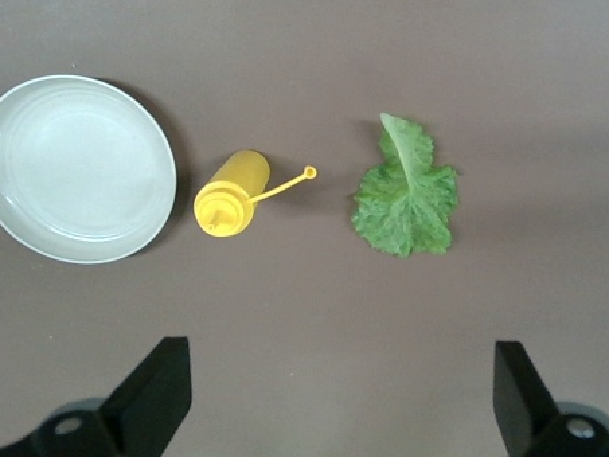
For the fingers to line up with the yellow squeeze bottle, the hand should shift 11.1 cm left.
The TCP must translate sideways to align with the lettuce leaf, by 4.2 cm right.
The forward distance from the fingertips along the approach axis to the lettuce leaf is 38.9 cm.
